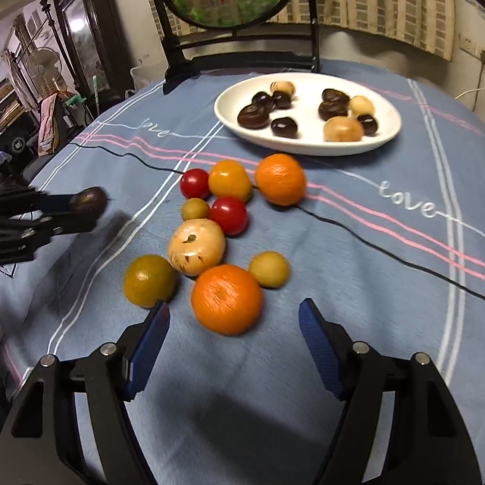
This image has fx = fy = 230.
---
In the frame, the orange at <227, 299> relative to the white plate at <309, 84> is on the left.
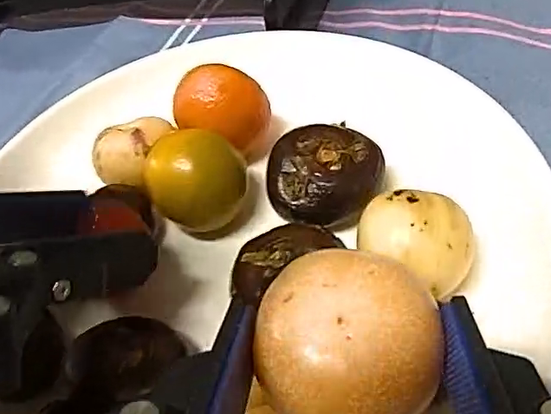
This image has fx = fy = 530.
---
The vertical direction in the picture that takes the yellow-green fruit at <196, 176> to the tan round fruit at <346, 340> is down.
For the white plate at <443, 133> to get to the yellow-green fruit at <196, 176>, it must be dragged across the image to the left.
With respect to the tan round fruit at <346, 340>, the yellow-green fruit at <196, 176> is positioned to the left in the frame.
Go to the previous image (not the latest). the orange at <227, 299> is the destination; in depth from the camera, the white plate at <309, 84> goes closer
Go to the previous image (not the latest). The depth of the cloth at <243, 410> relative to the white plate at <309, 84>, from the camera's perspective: closer.
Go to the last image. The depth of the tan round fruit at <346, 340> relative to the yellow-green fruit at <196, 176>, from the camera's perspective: closer.
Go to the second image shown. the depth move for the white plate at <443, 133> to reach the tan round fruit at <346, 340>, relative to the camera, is closer
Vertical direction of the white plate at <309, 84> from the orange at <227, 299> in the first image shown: up
